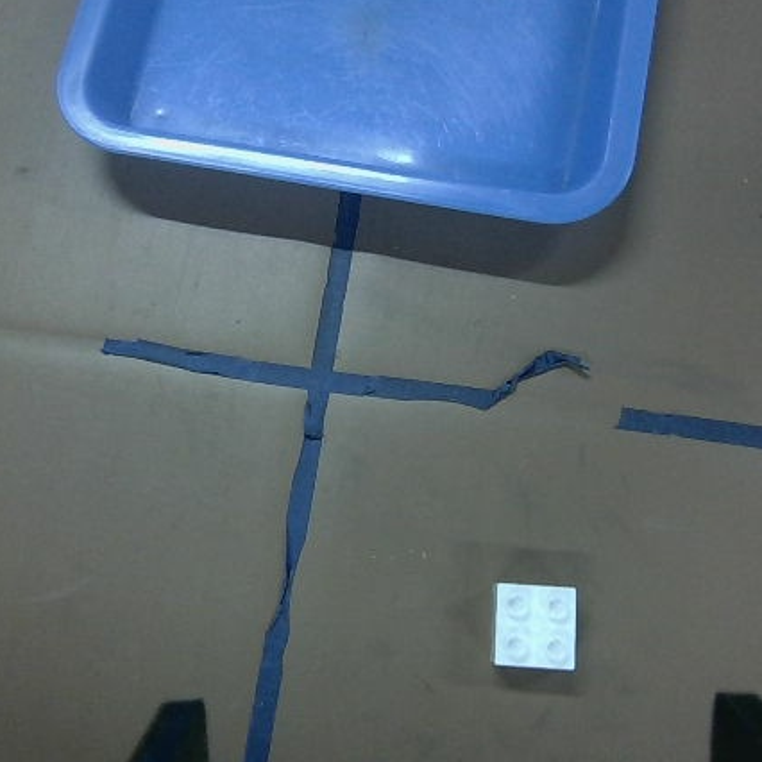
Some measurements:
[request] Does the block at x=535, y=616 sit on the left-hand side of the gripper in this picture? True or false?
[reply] False
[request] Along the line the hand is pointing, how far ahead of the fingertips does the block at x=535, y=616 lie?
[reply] 16.7 cm
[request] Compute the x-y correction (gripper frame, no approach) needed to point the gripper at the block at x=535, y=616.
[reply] Right 4.4 cm / down 3.9 cm
